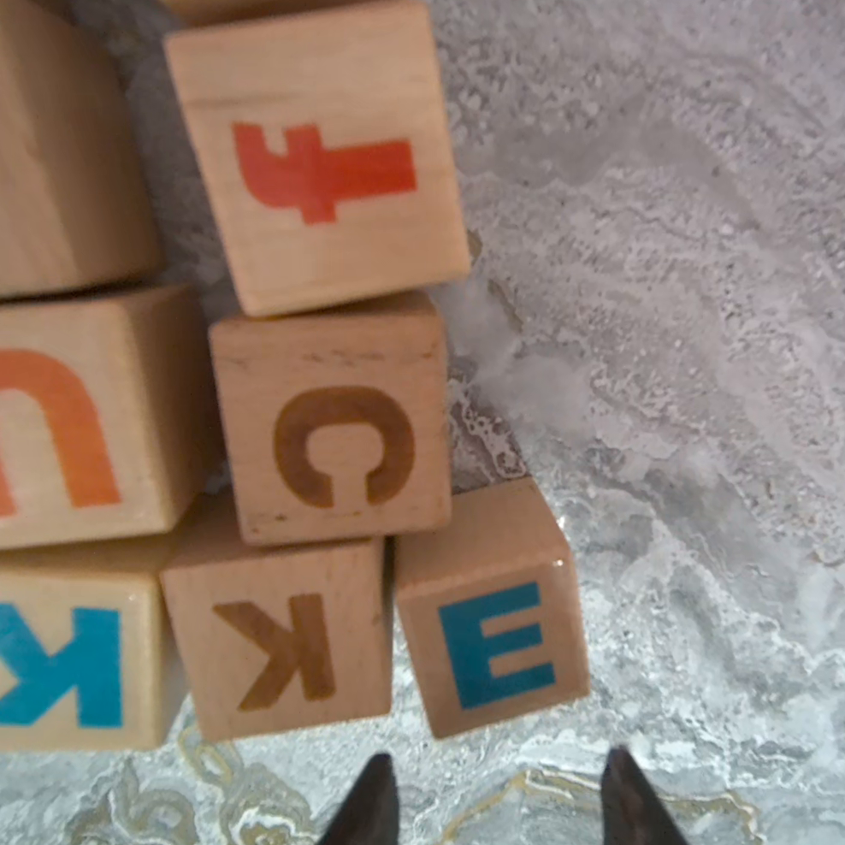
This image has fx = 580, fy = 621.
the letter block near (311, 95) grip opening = 3 cm
